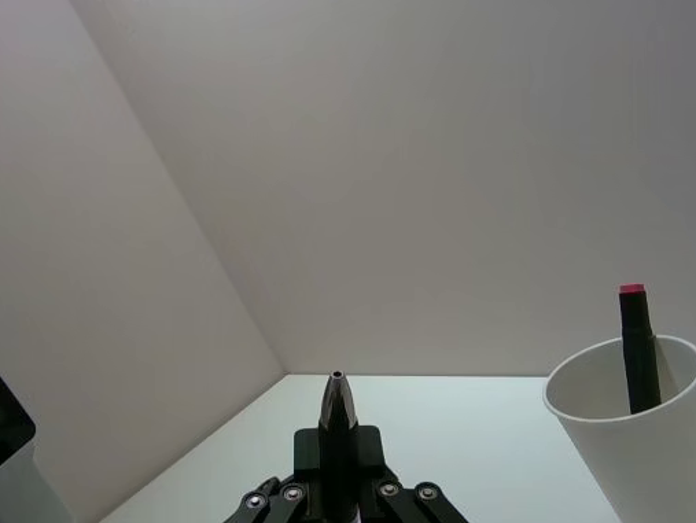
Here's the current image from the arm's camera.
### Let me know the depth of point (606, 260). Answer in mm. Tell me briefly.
Maybe 465 millimetres.

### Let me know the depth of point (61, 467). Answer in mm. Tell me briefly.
Depth: 699 millimetres.

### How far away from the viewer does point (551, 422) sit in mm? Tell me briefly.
497 millimetres, roughly.

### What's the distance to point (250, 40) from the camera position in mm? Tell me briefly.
Roughly 611 millimetres.

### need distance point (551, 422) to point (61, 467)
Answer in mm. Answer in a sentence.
It's about 623 millimetres.

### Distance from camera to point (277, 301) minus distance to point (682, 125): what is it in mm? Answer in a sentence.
Point (277, 301) sits 490 millimetres further back.

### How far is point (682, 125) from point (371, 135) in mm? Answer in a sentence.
It comes to 283 millimetres.

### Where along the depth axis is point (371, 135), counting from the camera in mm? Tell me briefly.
Roughly 571 millimetres from the viewpoint.

